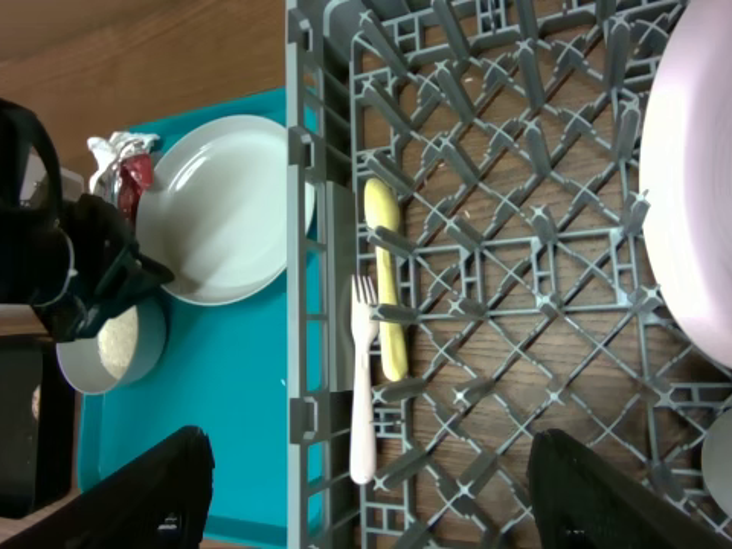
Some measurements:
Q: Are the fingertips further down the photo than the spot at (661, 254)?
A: yes
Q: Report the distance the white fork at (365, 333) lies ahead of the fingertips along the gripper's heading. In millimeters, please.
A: 255 millimeters
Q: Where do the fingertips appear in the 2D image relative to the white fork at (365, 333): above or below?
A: below
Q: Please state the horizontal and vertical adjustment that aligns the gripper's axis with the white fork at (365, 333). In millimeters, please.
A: 5 millimeters left, 130 millimeters down
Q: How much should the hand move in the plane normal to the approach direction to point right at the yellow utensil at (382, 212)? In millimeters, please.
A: 8 millimeters right, 48 millimeters down
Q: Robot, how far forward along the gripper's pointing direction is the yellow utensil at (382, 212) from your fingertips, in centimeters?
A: 29.9 centimeters
